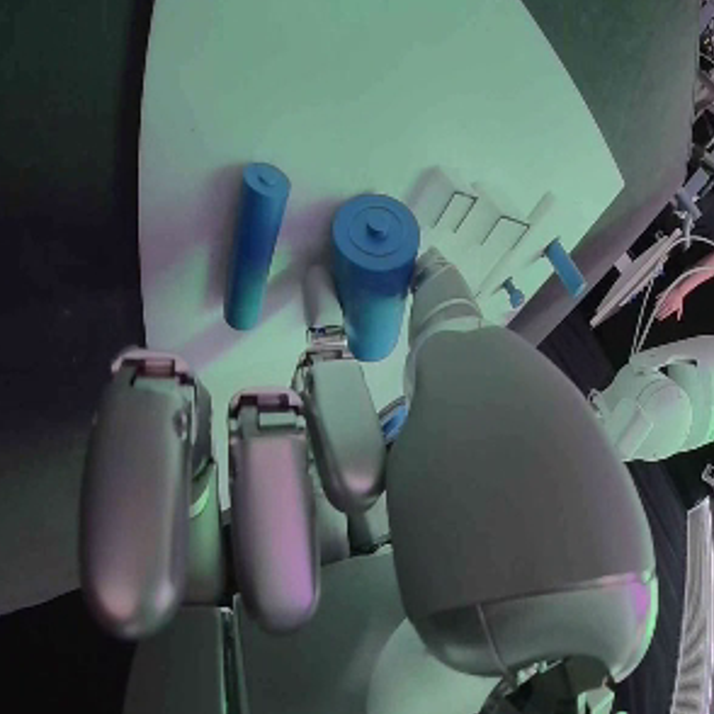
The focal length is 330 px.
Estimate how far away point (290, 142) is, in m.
0.09
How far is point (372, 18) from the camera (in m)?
0.07
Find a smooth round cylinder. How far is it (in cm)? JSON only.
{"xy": [372, 270], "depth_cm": 10.8}
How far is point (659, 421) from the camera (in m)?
0.30
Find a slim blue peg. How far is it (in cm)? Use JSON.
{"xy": [253, 244], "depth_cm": 8.9}
